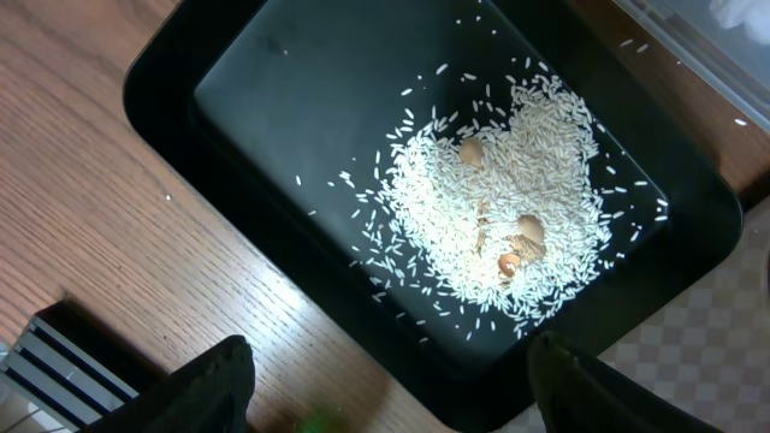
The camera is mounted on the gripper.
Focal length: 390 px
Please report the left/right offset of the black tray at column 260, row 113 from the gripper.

Estimate: 0.074 m left.

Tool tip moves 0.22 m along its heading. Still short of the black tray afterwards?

No

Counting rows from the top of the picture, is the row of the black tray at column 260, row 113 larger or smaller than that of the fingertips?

The row number is smaller for the black tray at column 260, row 113.

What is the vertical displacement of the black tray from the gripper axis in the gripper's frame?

A correction of 0.026 m up.

